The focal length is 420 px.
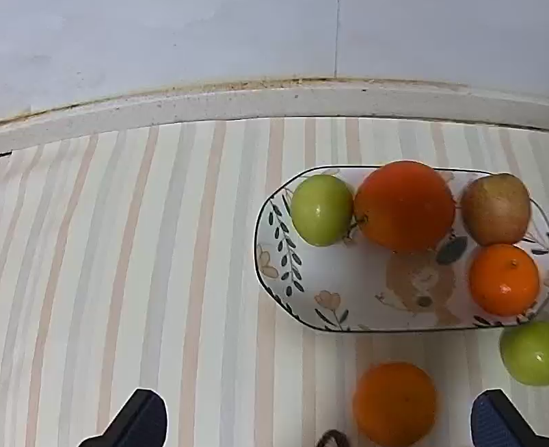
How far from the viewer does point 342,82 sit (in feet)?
1.345

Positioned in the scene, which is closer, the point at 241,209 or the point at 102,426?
the point at 102,426

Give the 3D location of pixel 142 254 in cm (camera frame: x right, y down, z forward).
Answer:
(-12.4, 2.7, 37.8)

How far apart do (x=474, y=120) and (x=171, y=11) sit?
33.6 centimetres

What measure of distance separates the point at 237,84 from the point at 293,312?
24.5 cm

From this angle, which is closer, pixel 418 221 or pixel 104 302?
pixel 418 221

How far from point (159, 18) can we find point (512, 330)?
1.341ft

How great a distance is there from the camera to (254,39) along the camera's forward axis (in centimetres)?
37.2

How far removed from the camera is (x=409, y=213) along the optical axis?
29.7 centimetres

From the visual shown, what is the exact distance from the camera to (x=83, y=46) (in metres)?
0.368

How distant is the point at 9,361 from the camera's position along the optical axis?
0.335 m

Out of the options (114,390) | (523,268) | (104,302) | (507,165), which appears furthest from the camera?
(507,165)

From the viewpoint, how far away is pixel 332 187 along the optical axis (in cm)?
32.7

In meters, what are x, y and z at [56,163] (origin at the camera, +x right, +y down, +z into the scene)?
(-0.261, -0.077, 0.450)

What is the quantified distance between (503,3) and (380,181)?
21.2 cm

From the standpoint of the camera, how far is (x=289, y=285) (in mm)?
334

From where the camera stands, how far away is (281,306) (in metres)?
0.311

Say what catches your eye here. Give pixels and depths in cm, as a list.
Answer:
- red apple (496, 208): 30.3 cm
- oval floral plate (314, 300): 32.9 cm
- green apple (323, 209): 32.2 cm
- small orange (504, 278): 28.0 cm
